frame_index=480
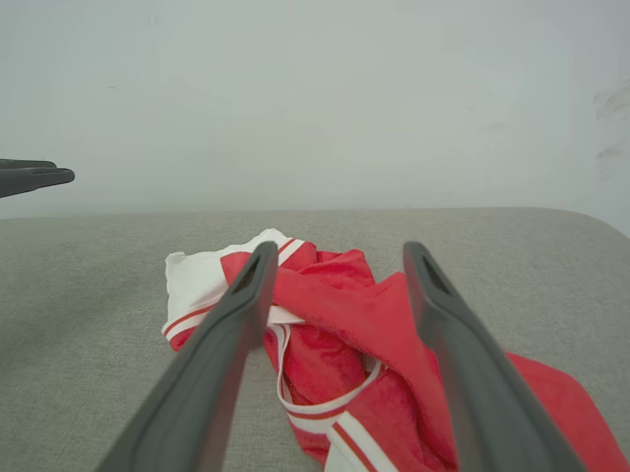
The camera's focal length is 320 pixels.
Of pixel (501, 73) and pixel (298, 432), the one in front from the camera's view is pixel (298, 432).
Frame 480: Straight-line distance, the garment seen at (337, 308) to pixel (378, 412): 0.07 meters.
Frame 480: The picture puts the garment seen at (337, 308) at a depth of 0.22 meters.
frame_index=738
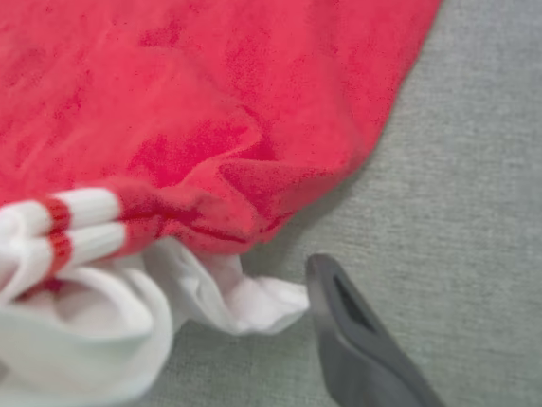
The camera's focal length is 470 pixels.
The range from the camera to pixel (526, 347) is 0.14 meters.
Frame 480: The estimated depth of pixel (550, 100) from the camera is 0.48 meters.
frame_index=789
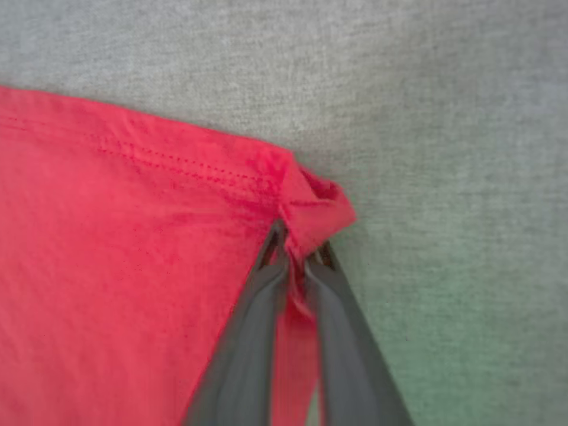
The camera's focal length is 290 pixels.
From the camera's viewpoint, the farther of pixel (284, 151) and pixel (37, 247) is pixel (37, 247).
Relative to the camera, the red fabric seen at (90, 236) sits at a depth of 0.11 meters.
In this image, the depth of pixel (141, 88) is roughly 0.10 meters.
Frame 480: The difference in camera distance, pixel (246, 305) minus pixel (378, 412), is -0.09 meters.
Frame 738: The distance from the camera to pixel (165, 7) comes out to 0.20 meters.
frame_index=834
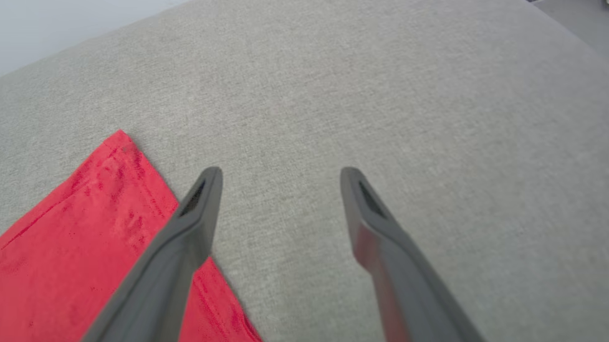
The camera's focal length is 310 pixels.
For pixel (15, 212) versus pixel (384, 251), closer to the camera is pixel (384, 251).
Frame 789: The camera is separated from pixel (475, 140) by 0.08 meters.
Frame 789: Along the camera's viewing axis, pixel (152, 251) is 0.11 meters out.
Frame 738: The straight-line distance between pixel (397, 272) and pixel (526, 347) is 0.04 meters.
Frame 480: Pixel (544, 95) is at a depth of 0.48 meters.
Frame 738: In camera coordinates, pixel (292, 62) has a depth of 0.18 meters.
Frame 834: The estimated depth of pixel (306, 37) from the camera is 0.28 meters.
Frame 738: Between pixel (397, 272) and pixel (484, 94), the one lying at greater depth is pixel (484, 94).
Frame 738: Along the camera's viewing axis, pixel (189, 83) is 0.17 meters out.
